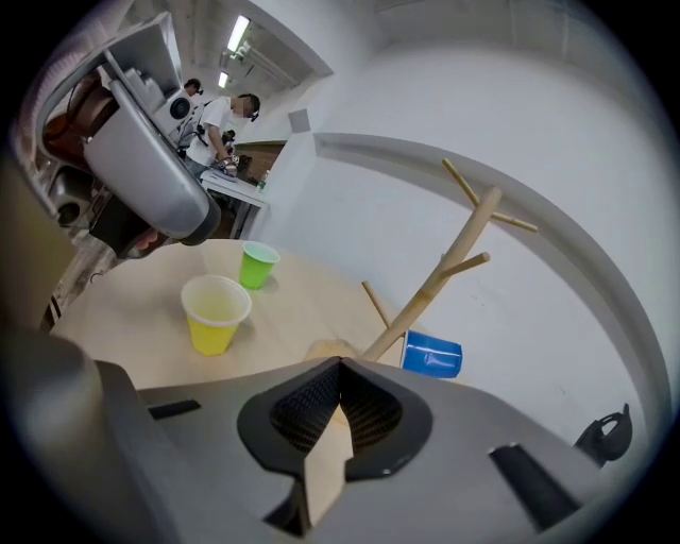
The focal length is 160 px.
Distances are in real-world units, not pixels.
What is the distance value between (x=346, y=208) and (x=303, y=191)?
59.1 cm

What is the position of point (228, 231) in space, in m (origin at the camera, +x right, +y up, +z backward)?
(-1.555, 0.597, -1.934)

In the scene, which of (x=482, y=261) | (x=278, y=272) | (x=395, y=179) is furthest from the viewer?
(x=395, y=179)

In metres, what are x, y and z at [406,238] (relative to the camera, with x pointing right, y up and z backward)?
(0.344, 0.186, -0.799)

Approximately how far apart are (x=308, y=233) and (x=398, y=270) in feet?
2.556

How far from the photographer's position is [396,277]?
812 mm

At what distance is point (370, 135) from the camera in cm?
82.0

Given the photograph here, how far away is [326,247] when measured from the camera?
3.674ft

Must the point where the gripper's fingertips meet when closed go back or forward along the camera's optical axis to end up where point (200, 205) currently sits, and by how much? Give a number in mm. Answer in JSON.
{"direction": "back", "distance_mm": 55}

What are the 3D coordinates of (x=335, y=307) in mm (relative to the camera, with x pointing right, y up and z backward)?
(-15, -92, -430)

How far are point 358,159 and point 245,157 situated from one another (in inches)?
115.24

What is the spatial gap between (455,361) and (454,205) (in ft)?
2.594

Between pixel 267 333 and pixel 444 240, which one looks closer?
pixel 267 333

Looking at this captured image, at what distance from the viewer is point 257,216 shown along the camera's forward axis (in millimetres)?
1234

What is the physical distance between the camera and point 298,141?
122.8 centimetres

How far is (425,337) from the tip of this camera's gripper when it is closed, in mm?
149

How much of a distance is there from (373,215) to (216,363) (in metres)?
0.972

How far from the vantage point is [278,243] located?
4.903ft

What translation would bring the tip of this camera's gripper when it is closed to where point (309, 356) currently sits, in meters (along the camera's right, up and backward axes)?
(-0.042, -0.076, -0.127)

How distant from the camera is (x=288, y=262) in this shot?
510 mm

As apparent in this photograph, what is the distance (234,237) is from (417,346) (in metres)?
2.160

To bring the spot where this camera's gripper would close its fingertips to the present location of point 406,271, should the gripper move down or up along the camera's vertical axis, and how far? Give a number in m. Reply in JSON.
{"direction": "up", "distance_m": 0.066}

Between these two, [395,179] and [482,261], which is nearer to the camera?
[482,261]

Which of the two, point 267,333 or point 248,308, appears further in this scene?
point 267,333

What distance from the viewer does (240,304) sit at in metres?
0.171

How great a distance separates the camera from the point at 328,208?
3.780 ft

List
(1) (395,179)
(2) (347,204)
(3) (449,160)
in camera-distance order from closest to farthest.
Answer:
1. (3) (449,160)
2. (1) (395,179)
3. (2) (347,204)
